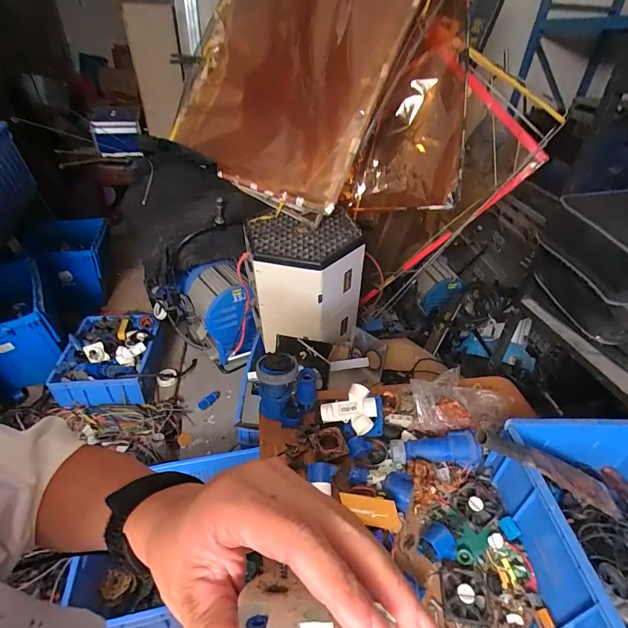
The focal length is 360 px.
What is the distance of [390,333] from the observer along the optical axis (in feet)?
6.186

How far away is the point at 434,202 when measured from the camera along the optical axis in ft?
5.119

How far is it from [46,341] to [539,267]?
2.068 meters

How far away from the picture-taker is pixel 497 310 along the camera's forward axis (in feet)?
5.522

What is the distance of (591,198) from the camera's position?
99.3 cm

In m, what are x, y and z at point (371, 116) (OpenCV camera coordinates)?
(0.233, -0.794, 1.459)

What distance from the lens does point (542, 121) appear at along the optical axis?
2215mm

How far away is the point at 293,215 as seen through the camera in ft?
5.120

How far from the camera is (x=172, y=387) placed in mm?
1931

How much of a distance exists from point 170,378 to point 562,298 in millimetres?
1783

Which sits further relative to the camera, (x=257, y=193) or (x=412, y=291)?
(x=412, y=291)

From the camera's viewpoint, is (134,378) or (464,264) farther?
(464,264)

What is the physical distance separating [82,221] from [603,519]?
2664 mm

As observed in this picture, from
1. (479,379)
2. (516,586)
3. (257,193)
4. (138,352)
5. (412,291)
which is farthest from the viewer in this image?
(412,291)

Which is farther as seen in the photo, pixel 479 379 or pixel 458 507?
pixel 479 379

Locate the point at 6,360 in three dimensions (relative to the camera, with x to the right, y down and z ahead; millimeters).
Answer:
(-1405, 211, 1660)

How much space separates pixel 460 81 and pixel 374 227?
2.487ft

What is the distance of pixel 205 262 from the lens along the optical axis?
191.3 centimetres

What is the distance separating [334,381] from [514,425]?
0.785 metres

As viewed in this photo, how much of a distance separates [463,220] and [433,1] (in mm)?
918

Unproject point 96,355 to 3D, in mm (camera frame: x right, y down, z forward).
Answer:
(-1075, 206, 1793)

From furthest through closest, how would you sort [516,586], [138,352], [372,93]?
[138,352] > [372,93] > [516,586]

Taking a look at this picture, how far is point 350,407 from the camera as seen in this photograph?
96.3 cm
